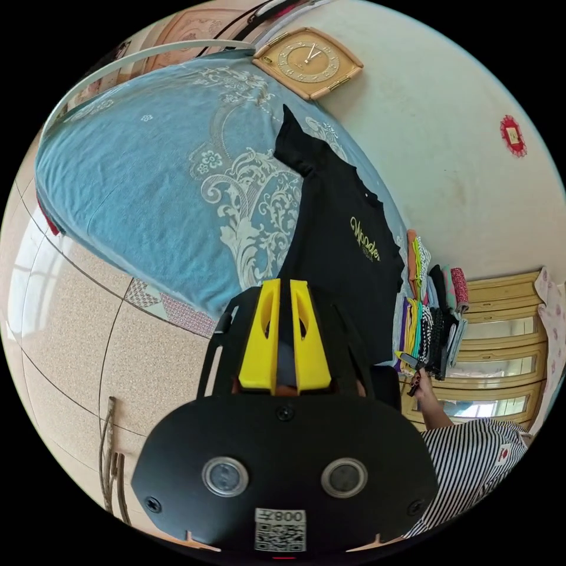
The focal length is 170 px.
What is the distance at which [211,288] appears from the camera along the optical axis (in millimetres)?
289

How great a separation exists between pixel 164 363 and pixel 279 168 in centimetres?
107.8

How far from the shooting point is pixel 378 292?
0.69m

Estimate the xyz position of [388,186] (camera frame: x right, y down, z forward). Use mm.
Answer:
(865, -840, 1075)

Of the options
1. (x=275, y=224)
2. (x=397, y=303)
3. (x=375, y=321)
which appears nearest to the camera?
(x=275, y=224)

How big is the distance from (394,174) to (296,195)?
1166mm

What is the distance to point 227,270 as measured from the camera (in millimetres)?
293

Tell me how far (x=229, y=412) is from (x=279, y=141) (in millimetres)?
618

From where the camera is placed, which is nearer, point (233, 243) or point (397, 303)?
point (233, 243)

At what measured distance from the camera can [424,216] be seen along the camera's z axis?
1.14 meters

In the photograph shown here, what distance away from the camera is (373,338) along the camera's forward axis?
64.9 centimetres

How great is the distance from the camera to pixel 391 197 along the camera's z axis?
1.14 metres

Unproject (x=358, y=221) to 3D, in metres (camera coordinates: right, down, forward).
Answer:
(0.321, -0.288, 0.655)

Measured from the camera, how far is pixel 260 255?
341 millimetres

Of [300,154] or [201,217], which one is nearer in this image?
[201,217]

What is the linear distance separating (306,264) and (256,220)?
0.17 meters

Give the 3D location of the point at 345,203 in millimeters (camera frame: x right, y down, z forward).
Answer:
(242, -341, 600)

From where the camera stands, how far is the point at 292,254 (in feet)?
1.29

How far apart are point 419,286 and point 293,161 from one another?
1346 mm

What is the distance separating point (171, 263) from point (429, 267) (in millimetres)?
2309

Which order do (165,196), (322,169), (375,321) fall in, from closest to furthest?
(165,196)
(322,169)
(375,321)

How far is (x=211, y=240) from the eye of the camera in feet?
0.92

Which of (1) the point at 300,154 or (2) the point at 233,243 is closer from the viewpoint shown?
(2) the point at 233,243
